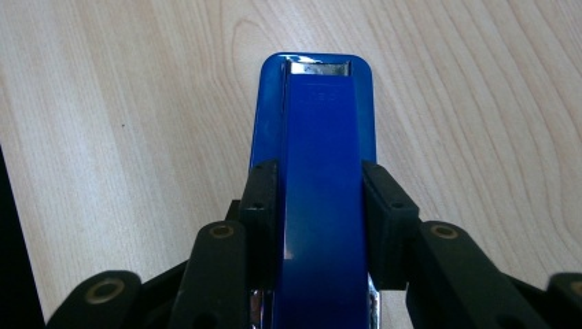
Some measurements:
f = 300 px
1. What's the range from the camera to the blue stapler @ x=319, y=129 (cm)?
9.2 cm
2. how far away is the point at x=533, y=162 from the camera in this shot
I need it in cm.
12.9 cm
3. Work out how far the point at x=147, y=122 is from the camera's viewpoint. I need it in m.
0.137 m
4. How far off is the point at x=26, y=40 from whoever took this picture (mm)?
145 mm
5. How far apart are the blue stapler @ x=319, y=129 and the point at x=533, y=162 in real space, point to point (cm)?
10.4 cm
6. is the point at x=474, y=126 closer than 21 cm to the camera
Yes
